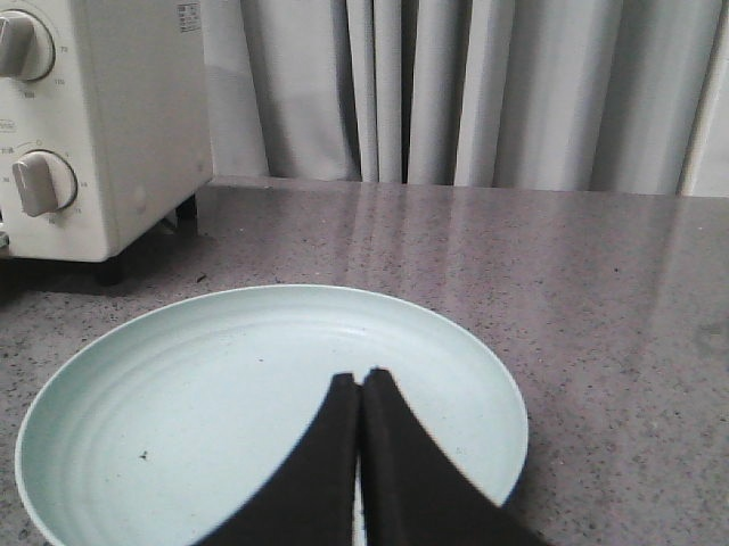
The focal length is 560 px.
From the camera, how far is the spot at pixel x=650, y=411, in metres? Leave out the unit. 0.27
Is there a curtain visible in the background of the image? Yes, there is.
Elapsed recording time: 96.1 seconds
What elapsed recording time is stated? The stated elapsed recording time is 96.1 seconds.
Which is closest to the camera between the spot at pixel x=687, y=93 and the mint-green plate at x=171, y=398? mint-green plate at x=171, y=398
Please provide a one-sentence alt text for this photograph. An empty pale green plate rests on a speckled counter near a cream-coloured appliance with knobs.
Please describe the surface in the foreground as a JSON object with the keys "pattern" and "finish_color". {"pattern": "speckled", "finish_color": "greyish brown"}
